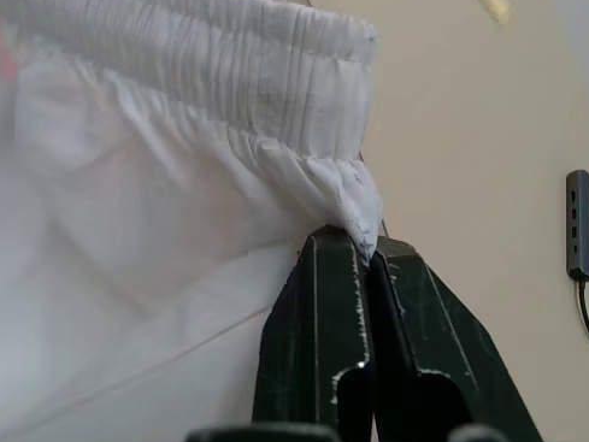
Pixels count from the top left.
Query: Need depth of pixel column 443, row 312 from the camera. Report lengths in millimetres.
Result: 66 millimetres, roughly.
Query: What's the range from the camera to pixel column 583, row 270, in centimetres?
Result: Pixel column 583, row 270 sits about 40 centimetres away.
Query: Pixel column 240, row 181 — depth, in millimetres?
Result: 101 millimetres, roughly.
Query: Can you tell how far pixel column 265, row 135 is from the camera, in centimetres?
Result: Roughly 9 centimetres from the viewpoint.
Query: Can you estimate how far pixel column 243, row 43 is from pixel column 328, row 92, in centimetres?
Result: ~2 centimetres
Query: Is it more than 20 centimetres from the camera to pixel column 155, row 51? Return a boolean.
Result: False
